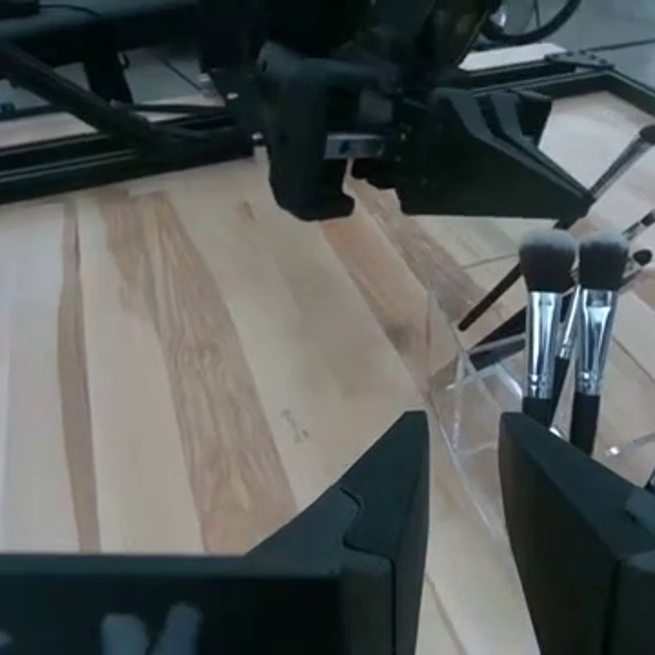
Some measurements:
Q1. What vertical jog, in the end effector's frame, puts the fingertips in line with the thin brush seen at (606, 246)? (in cm) Return JSON. Positive means up.
A1. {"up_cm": 0.3}

Q2. What lateral offset separates the thin brush seen at (606, 246) from the gripper's fingertips? (in cm) Return JSON. Count right as positive.
A2. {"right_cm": 6.9}

Q3. Camera-to-thin brush seen at (606, 246) range? (in cm) Return JSON.
A3. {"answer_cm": 23.9}

